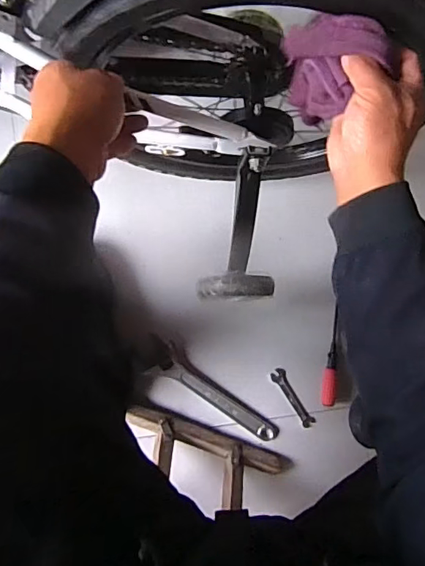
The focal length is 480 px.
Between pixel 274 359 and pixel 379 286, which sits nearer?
pixel 379 286

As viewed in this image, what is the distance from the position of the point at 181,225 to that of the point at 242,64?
325 mm

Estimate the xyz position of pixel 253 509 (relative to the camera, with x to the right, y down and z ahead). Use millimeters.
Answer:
(72, 374, 817)

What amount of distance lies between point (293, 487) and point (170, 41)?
28.76 inches

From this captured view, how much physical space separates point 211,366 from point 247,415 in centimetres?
10.7

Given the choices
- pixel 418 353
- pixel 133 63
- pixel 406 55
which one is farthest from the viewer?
pixel 133 63

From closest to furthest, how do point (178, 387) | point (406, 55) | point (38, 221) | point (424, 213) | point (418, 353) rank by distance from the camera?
point (38, 221)
point (418, 353)
point (406, 55)
point (178, 387)
point (424, 213)

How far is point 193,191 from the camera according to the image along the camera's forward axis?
785 mm

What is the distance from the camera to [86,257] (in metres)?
0.359

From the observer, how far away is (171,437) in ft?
2.680

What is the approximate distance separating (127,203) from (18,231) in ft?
1.803

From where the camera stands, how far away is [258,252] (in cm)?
82.3

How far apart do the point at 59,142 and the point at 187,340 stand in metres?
0.531

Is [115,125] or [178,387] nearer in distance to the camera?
[115,125]

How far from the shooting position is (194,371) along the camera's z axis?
832 millimetres

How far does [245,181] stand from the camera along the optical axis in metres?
0.579

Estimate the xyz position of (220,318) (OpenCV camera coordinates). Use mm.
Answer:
(17, 60, 835)

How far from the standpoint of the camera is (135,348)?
803 millimetres

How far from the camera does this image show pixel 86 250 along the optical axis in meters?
0.359

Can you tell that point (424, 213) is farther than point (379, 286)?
Yes

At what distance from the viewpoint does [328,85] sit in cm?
41.5

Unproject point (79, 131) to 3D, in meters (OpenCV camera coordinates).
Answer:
(-0.092, -0.108, 0.347)

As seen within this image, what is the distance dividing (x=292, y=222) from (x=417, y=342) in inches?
18.79
